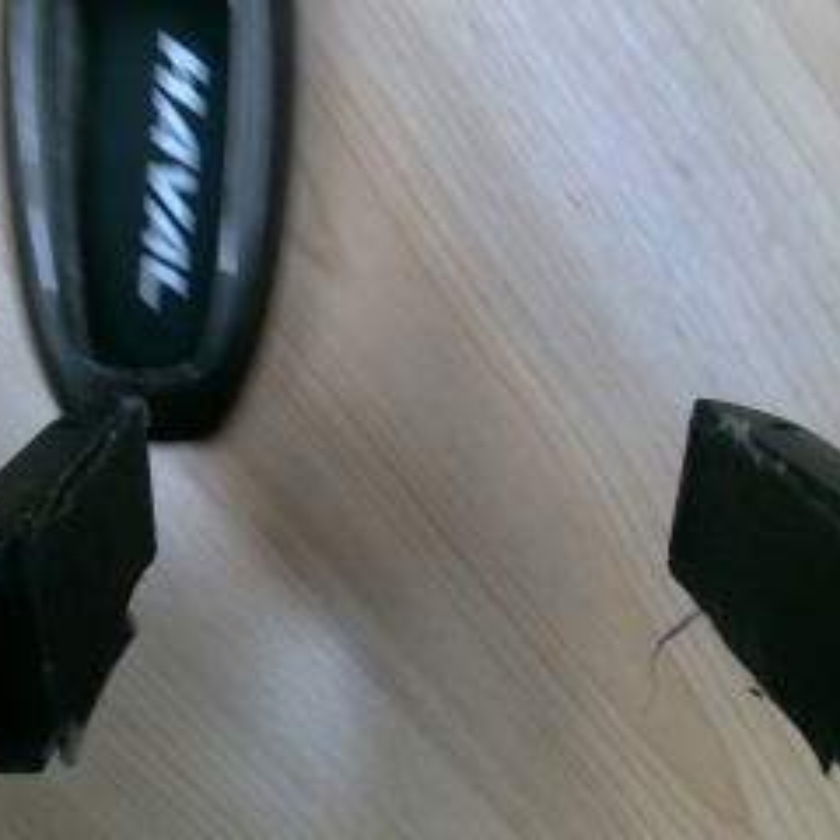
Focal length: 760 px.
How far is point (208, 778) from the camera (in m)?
0.152
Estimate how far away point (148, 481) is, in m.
0.096
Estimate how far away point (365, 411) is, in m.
0.136
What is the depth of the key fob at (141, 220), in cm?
11.0
